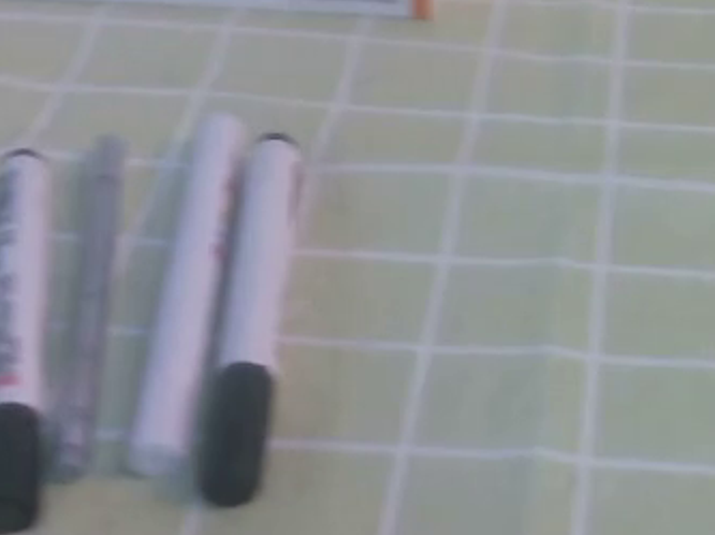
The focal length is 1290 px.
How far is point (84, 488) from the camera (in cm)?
32.3
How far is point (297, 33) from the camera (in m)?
0.479
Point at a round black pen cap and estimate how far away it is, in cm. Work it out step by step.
Pixel: (5, 508)
Opposite edges: (3, 534), (11, 403)
Size in pixels = sqrt((11 - 3)^2 + (534 - 403)^2) = 131 px
Physical size: about 3.4 cm
Distance = focal length * physical size / size in pixels = 1290 * 3.4 / 131 = 33.5 cm
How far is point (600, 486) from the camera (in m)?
0.326
